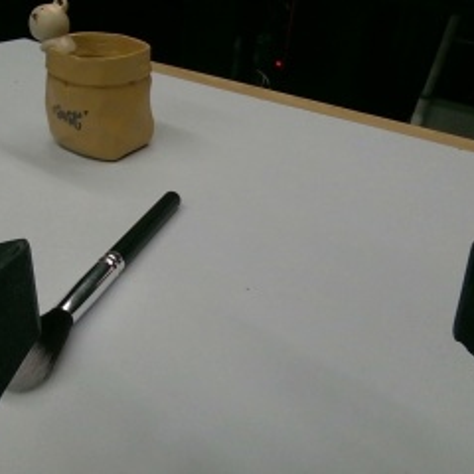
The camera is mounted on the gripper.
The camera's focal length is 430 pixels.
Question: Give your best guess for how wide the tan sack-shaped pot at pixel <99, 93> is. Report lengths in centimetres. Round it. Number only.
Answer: 8

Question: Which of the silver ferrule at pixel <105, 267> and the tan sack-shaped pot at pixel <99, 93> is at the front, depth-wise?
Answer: silver ferrule

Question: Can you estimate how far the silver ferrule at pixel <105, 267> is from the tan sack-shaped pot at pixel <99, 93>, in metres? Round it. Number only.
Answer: 0.15

